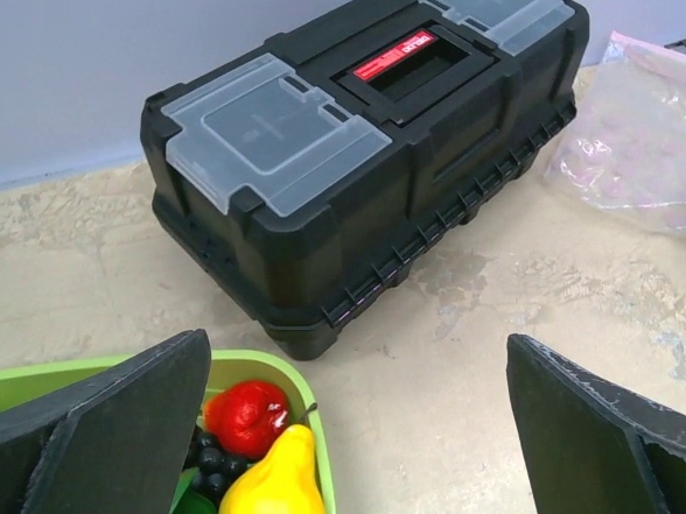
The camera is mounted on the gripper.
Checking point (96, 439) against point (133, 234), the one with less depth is point (96, 439).
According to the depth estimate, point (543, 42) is 0.44 m from the camera.
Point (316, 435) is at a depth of 0.37 m.
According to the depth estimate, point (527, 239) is 0.57 m from the camera.
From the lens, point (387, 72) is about 0.41 m away.
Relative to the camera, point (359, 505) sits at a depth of 0.42 m.
